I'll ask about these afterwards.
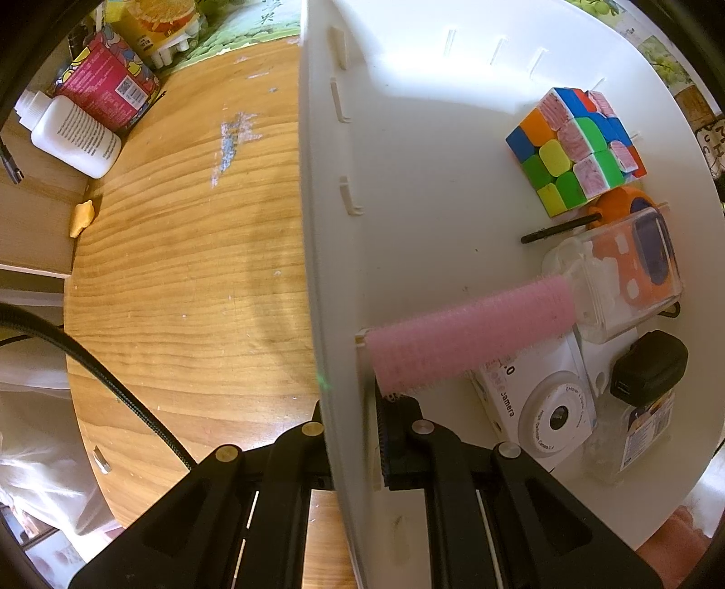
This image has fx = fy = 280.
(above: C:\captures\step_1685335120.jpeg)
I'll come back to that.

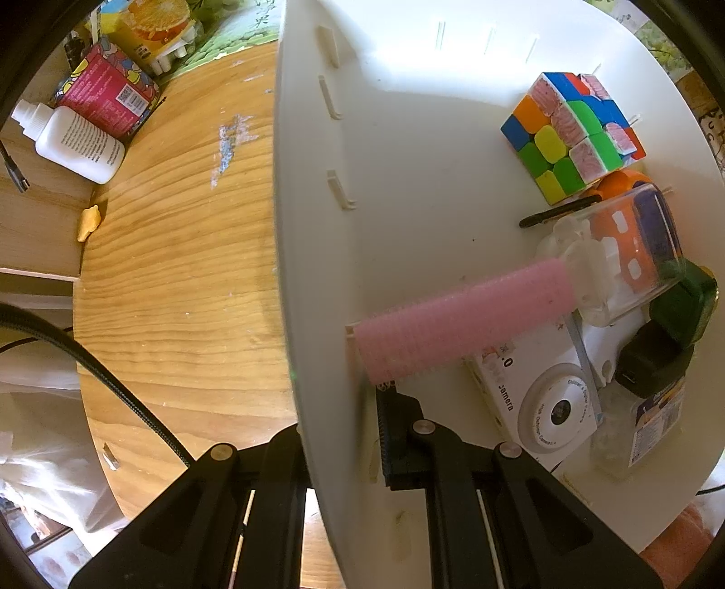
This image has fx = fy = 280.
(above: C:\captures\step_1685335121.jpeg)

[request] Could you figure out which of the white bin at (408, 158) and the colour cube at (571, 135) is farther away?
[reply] the white bin
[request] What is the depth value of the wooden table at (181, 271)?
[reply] about 36.7 centimetres
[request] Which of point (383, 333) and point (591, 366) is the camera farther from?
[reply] point (591, 366)
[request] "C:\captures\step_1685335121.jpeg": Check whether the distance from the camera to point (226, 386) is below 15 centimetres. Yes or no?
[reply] no
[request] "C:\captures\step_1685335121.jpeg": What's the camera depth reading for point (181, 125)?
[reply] about 38.6 centimetres
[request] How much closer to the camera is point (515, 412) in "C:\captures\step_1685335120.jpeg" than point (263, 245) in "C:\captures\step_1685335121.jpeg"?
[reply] 8.5 centimetres
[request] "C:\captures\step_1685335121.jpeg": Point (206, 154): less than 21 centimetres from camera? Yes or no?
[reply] no
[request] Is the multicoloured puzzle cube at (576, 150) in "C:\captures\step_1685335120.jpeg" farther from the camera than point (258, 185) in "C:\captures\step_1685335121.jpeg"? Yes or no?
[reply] no
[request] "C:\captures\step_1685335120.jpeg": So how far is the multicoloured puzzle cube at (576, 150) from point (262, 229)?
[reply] about 42.7 centimetres
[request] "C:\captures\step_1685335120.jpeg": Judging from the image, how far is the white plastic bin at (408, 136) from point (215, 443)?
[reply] about 53.7 centimetres
